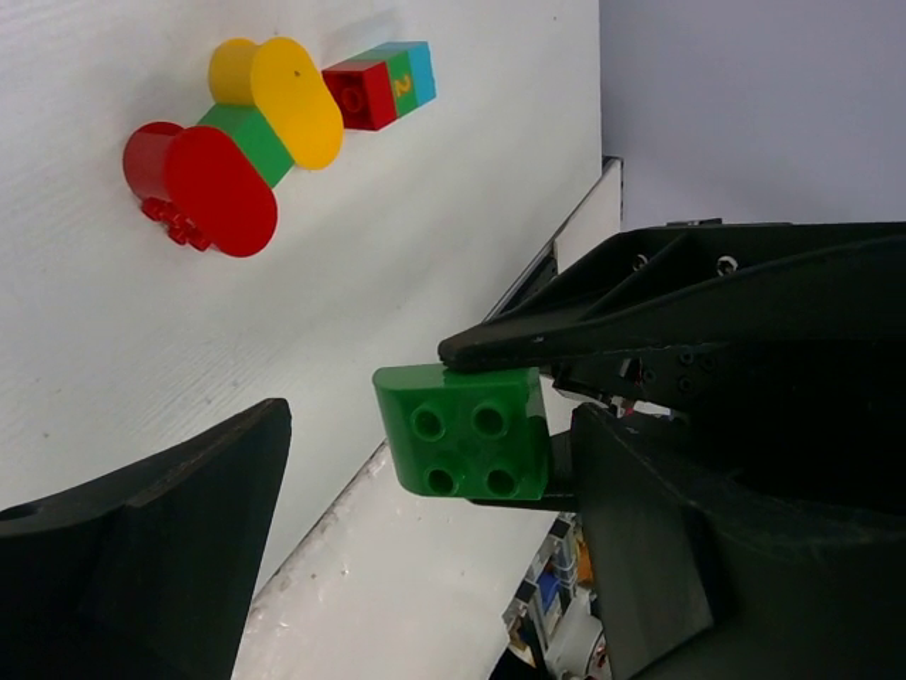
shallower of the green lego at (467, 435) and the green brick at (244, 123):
green lego
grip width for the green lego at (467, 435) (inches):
1.7
